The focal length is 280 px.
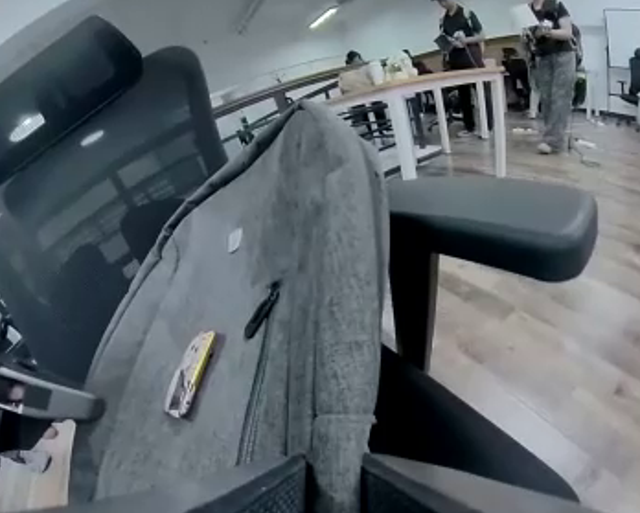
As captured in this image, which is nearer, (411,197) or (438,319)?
(411,197)

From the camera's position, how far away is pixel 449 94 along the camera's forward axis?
357.1cm

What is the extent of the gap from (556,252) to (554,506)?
0.099 metres

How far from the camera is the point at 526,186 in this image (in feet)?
0.483

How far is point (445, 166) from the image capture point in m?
2.399

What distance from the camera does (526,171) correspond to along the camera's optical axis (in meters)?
1.844

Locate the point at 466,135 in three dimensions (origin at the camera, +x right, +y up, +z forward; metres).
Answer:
(1.773, 1.584, 3.232)

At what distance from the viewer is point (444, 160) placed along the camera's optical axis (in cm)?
255.7

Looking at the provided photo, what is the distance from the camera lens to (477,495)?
0.051 meters

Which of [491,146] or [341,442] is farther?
[491,146]

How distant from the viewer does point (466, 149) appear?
8.788 ft

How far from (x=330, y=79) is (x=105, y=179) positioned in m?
2.277

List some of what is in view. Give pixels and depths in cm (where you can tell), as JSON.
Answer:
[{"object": "bag", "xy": [273, 322]}, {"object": "armrest", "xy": [491, 230], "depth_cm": 12.7}]

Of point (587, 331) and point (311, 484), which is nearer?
point (311, 484)

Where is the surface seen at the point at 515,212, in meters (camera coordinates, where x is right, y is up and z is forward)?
(0.099, 0.027, 0.127)

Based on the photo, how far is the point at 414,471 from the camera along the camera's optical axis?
0.072 metres

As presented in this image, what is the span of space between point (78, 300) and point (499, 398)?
0.978 m

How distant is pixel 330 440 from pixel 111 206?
46.8 cm
